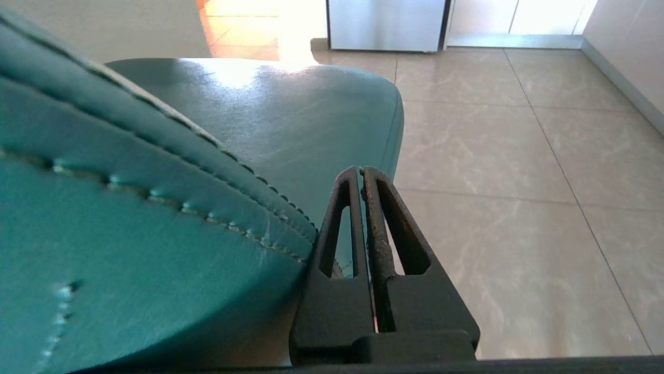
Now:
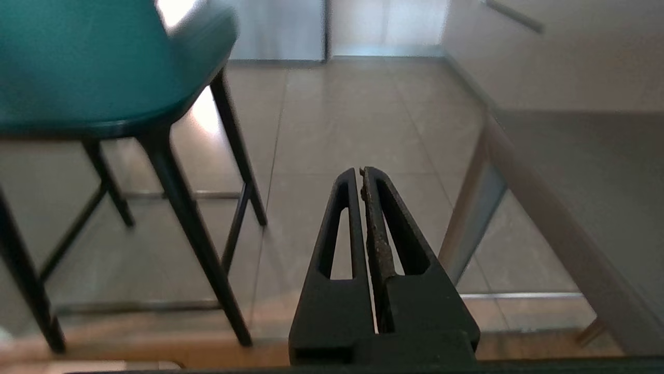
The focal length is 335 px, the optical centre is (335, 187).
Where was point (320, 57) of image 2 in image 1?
[435, 48]
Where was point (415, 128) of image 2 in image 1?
[549, 141]
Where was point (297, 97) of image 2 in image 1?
[408, 95]
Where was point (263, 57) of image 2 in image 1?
[371, 47]
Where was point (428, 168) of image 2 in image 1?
[567, 195]
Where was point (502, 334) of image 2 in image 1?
out of view
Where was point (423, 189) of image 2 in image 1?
[561, 223]
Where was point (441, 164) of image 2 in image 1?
[585, 193]
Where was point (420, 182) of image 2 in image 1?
[558, 213]
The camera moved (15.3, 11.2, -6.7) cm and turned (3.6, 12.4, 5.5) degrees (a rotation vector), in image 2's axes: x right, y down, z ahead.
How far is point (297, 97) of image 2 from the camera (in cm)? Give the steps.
In image 1: (408, 95)
Lens distortion: small
Without the rotation = (408, 95) rotated by (-3.6, -12.4, -5.5) degrees = (326, 116)
Shift in x = 326 − 297 = 29 px
Pixels from centre = 326 − 335 = -9 px
Depth = (focal length × move right − pixels from centre × move ahead) ÷ shift = (335 × 15.3 − (-9) × (-6.7)) ÷ 29 = (5125.5 − 60.3) ÷ 29 = 5065.2 ÷ 29 = 174.7 cm
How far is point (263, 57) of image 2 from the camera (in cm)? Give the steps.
In image 1: (371, 47)
Lens distortion: small
Without the rotation = (371, 47) rotated by (-3.6, -12.4, -5.5) degrees = (286, 71)
Shift in x = 286 − 263 = 23 px
Pixels from centre = 286 − 335 = -49 px
Depth = (focal length × move right − pixels from centre × move ahead) ÷ shift = (335 × 15.3 − (-49) × (-6.7)) ÷ 23 = (5125.5 − 328.3) ÷ 23 = 4797.2 ÷ 23 = 208.6 cm
